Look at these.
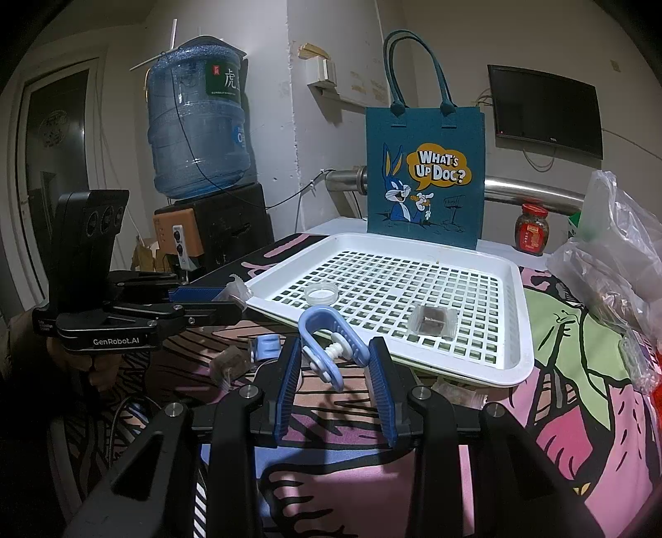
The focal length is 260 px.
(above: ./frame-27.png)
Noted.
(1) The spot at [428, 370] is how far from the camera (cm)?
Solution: Seen from the camera, the spot at [428, 370] lies at a depth of 17.0 centimetres.
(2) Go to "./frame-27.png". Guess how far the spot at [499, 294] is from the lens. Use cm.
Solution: Measured from the camera, the spot at [499, 294] is 28.3 centimetres away.
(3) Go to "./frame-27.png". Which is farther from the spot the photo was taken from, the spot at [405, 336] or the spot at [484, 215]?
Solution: Depth comparison of the spot at [405, 336] and the spot at [484, 215]: the farther is the spot at [484, 215].
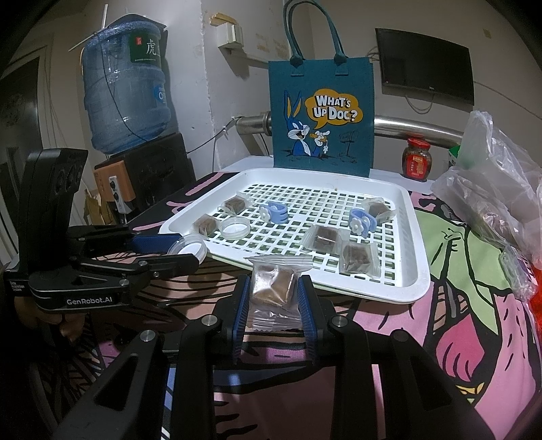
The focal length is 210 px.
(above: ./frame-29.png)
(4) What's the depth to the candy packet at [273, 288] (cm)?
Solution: The estimated depth of the candy packet at [273, 288] from the camera is 11.0 centimetres.
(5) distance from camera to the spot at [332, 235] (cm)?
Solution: Along the camera's viewing axis, the spot at [332, 235] is 21.9 centimetres out.
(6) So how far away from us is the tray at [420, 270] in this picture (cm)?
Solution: The estimated depth of the tray at [420, 270] from the camera is 15.2 centimetres.
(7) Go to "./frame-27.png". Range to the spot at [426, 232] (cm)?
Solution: Seen from the camera, the spot at [426, 232] lies at a depth of 51.5 centimetres.
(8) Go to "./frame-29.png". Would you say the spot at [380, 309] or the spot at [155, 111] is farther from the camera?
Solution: When the spot at [380, 309] and the spot at [155, 111] are compared by camera distance, the farther is the spot at [155, 111].
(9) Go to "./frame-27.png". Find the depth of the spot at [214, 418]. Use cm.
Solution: The camera sees the spot at [214, 418] at a depth of 6.8 centimetres.
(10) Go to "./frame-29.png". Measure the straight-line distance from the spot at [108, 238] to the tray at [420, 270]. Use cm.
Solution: As the crow flies, the spot at [108, 238] to the tray at [420, 270] is 29.0 centimetres.
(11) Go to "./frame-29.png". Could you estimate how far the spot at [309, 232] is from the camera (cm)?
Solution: The estimated depth of the spot at [309, 232] from the camera is 23.6 centimetres.
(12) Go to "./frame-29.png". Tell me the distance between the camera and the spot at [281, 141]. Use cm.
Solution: Seen from the camera, the spot at [281, 141] lies at a depth of 51.7 centimetres.
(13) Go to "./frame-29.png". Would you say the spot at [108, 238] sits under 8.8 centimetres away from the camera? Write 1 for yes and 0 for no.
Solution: 0
